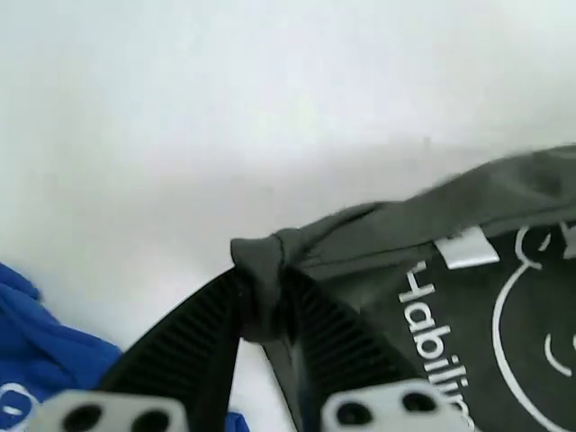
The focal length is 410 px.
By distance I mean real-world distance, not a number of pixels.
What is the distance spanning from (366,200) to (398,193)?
1.7cm

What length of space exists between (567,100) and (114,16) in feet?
0.844

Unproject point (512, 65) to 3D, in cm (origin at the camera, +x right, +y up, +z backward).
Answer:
(11.5, 7.7, -20.9)

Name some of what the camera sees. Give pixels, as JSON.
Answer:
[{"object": "dark shirt", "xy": [432, 235]}]

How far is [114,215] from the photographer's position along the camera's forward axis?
242 millimetres

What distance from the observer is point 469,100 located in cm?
21.2

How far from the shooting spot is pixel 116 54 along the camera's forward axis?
0.811ft

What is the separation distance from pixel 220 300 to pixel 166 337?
20 millimetres

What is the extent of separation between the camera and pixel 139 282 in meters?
0.237

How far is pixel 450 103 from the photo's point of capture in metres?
0.213

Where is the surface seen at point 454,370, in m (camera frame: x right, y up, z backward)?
(0.083, -0.077, -0.204)

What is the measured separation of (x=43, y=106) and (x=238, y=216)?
144 mm

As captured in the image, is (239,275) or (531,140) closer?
(239,275)

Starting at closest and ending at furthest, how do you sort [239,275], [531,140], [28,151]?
[239,275] → [531,140] → [28,151]

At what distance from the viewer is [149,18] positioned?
0.802ft

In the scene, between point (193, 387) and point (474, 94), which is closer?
point (193, 387)

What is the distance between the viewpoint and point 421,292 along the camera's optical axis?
20.6 cm

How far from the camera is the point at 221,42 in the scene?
236mm
